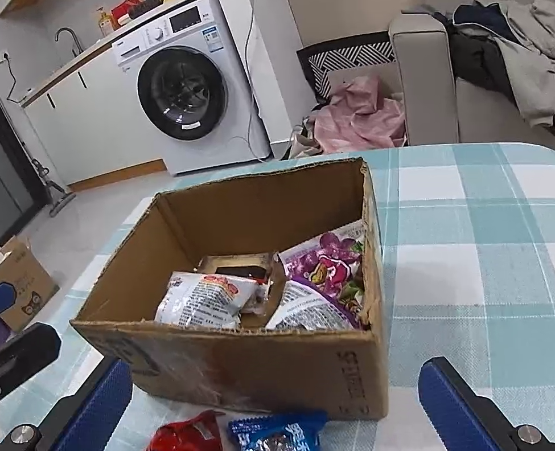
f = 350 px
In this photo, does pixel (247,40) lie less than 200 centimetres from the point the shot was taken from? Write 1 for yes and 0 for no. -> 1
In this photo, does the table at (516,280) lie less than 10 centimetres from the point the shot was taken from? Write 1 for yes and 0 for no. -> 0
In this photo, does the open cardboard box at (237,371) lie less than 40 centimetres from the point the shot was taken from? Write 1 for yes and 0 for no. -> 1
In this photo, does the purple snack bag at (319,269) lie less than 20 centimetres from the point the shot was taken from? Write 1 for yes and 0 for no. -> 0
